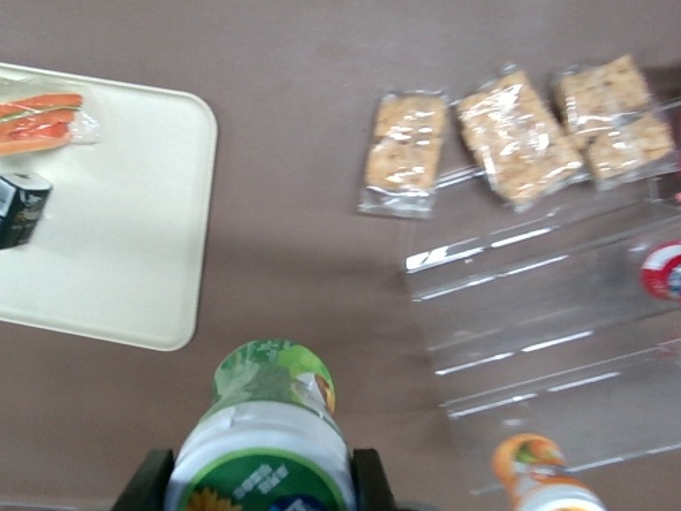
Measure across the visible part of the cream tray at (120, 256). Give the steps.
Physical size ≈ 27.4 cm
Edges: (6, 322), (48, 71)
Size in pixels = √((48 - 6)² + (322 - 71)²) = 254 px
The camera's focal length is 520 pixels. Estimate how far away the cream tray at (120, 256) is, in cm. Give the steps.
Depth = focal length · physical size / size in pixels = 520 · 27.4 / 254 = 56.1 cm
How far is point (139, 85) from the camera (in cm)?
49.9
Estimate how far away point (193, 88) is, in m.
0.500
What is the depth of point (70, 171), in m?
0.529
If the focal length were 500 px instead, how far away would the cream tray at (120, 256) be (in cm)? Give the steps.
Depth = focal length · physical size / size in pixels = 500 · 27.4 / 254 = 53.9 cm
